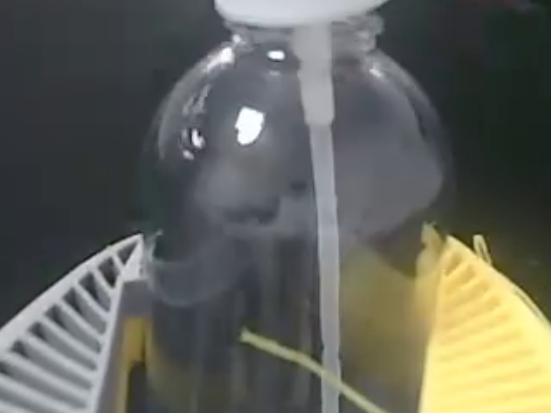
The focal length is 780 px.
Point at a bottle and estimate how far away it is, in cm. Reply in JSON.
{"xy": [296, 180], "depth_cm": 9.5}
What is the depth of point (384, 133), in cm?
9.7
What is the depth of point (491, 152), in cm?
33.6
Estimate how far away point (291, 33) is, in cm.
9.2
